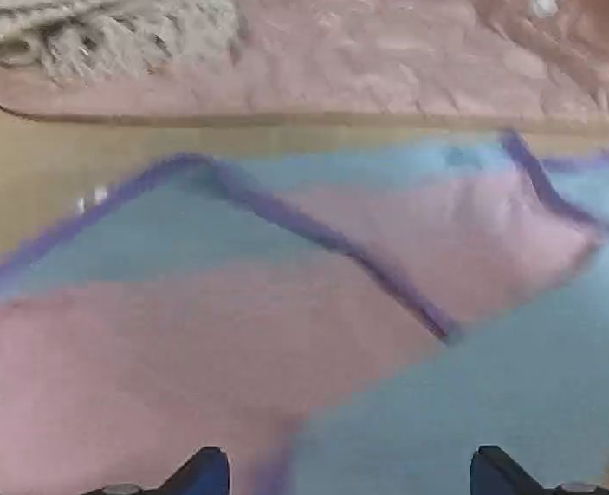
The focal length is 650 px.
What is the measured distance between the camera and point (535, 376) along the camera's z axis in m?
0.252

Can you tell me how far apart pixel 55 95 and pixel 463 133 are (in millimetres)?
263

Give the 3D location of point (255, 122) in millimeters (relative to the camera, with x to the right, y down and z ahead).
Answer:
(-29, -74, 378)

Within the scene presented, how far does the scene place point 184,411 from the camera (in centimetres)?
21.2

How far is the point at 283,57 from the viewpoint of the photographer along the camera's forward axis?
442mm

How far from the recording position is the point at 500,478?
11.2 cm

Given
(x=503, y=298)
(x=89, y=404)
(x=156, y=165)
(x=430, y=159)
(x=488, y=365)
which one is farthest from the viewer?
(x=430, y=159)

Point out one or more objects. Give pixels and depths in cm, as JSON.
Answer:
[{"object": "pink quilted cloth", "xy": [396, 50], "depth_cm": 50.9}]

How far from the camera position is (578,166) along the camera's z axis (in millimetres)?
419

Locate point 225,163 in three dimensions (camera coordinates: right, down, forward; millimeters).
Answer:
(-41, -44, 336)

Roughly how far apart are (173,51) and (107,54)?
43 mm

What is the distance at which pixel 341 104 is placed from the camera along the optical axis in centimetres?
40.5

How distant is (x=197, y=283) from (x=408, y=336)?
89 millimetres

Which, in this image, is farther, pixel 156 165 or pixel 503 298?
pixel 156 165

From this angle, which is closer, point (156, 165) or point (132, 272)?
point (132, 272)

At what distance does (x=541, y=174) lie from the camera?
0.385 m

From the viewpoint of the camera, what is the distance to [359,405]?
0.227 m

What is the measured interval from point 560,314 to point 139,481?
200 mm
